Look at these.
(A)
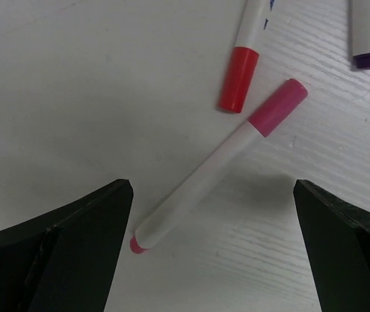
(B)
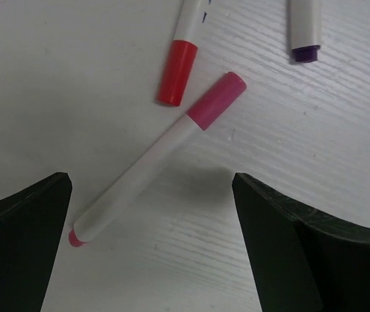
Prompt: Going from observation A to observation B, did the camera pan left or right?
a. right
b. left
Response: a

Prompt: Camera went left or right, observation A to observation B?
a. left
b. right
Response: b

